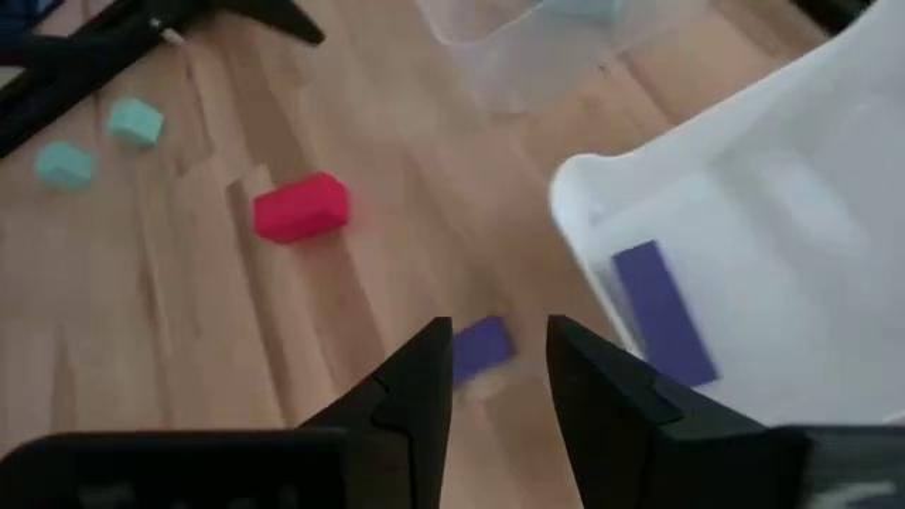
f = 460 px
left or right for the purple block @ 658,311 right
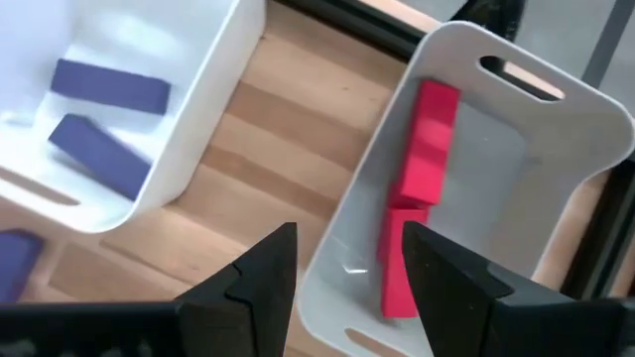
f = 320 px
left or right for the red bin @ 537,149 right
